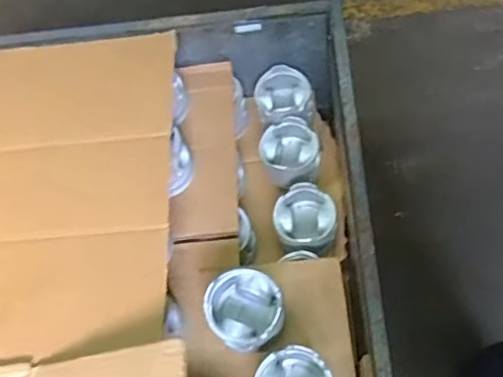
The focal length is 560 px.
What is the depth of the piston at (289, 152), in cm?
91.0
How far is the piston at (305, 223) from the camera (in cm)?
86.1
